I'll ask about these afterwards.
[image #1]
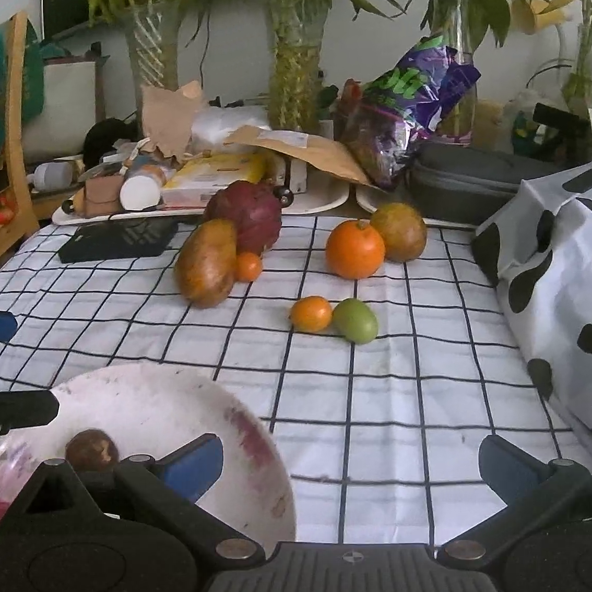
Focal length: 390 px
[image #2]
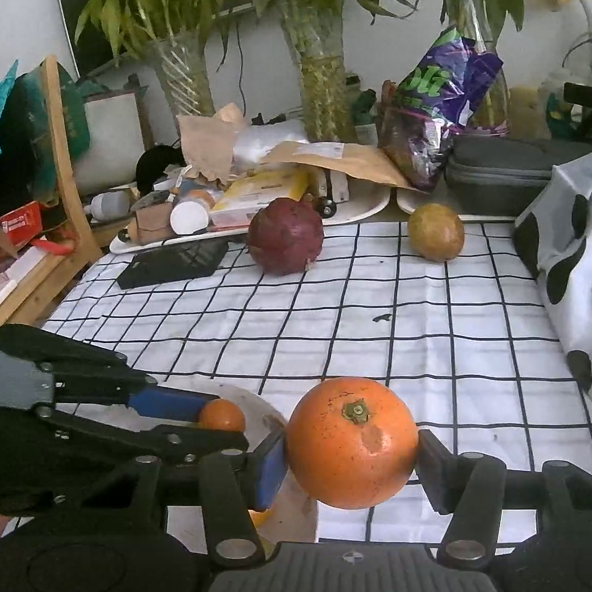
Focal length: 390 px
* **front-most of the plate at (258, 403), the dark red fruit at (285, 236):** plate
